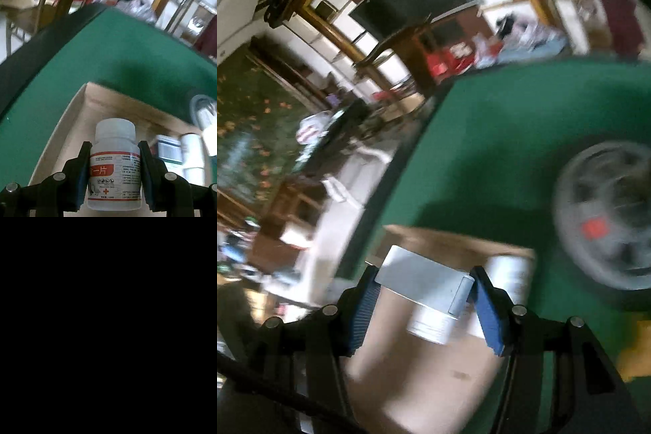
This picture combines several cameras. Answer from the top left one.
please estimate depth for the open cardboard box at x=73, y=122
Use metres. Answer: About 0.18 metres from the camera.
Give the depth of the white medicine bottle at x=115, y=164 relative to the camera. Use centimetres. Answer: The camera is 9 centimetres from the white medicine bottle at x=115, y=164.
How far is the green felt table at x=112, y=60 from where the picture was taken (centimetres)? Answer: About 30 centimetres.
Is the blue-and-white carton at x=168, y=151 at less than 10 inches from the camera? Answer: yep
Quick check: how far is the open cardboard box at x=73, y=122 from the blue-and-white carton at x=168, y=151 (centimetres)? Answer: Around 11 centimetres, point to point.
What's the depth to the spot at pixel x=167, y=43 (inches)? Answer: The depth is 19 inches.
